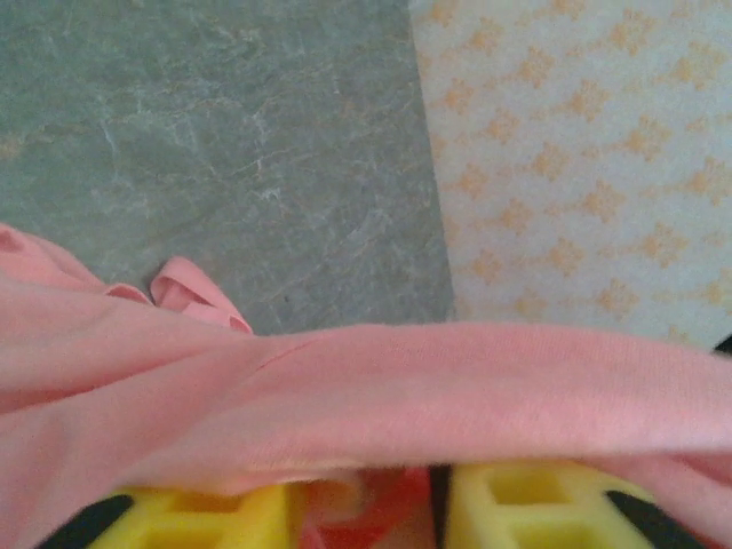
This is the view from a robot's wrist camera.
(1) Quick one: depth of pixel column 606, row 301? Use a full sentence.
Solution: The distance from the camera to pixel column 606, row 301 comes out to 647 millimeters.
(2) Quick one: depth of pixel column 587, row 112? Use a full sentence.
Solution: The distance from the camera to pixel column 587, row 112 comes out to 629 millimeters.
(3) Quick one: depth of pixel column 176, row 523? Use a full sentence.
Solution: The distance from the camera to pixel column 176, row 523 comes out to 56 millimeters.
(4) Quick one: depth of pixel column 626, row 319? Use a full sentence.
Solution: The distance from the camera to pixel column 626, row 319 comes out to 635 millimeters.
(5) Quick one: depth of pixel column 485, row 307? Use a full sentence.
Solution: The distance from the camera to pixel column 485, row 307 comes out to 757 millimeters.
(6) Quick one: depth of pixel column 610, row 275? Use a full sentence.
Solution: The distance from the camera to pixel column 610, row 275 comes out to 640 millimeters.
